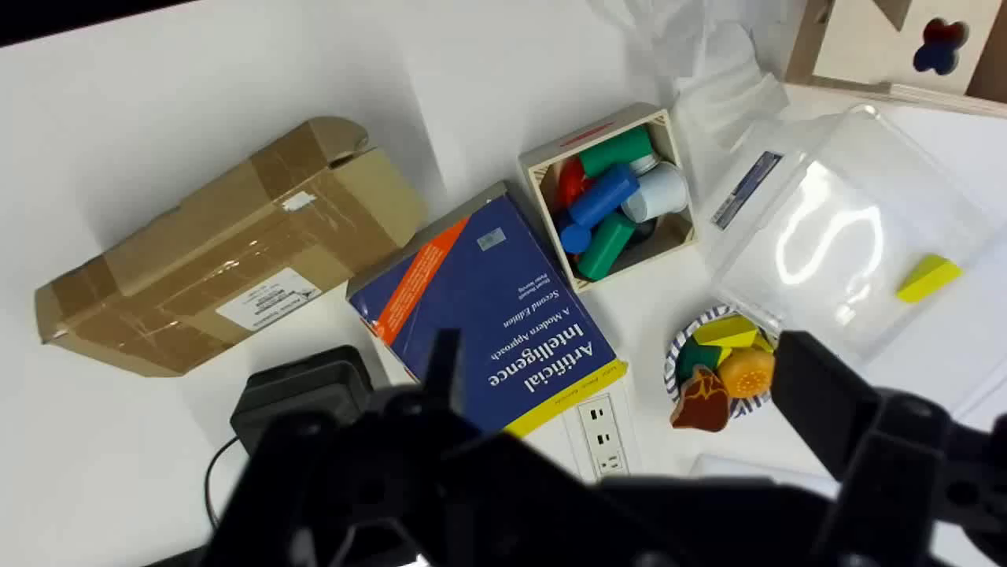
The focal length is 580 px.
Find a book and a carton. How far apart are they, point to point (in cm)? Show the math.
Book: pixel (503, 307), depth ≈ 55.2 cm
Carton: pixel (237, 244), depth ≈ 44.5 cm
Gap across the image ≈ 21.1 cm
Depth gap = 55.2 - 44.5 = 10.7 cm
Straight-line distance = √(gap across the image² + depth gap²) = √(21.1² + 10.7²) = 23.7 cm
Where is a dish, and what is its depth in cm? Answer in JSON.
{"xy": [671, 365], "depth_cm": 61.6}
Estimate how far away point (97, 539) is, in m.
0.663
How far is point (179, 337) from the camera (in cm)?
49.5
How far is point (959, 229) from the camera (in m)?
0.643
